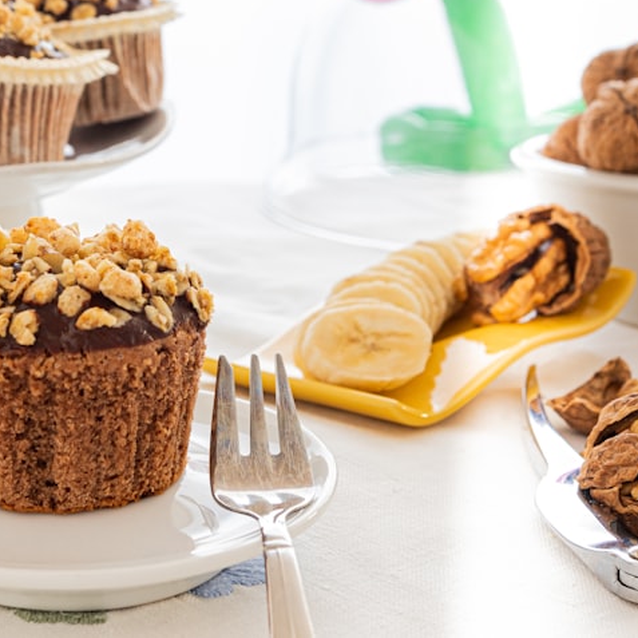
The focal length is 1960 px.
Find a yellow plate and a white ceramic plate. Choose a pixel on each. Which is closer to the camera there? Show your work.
Yellow plate: pixel (448, 359), depth ≈ 63.5 cm
White ceramic plate: pixel (43, 545), depth ≈ 50.0 cm
Compare the depths: 50.0 < 63.5
Closer to the camera: white ceramic plate
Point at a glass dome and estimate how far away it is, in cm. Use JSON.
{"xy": [428, 83], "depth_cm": 88.6}
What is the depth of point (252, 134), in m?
1.146
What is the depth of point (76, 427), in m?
0.519
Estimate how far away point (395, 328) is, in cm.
61.1
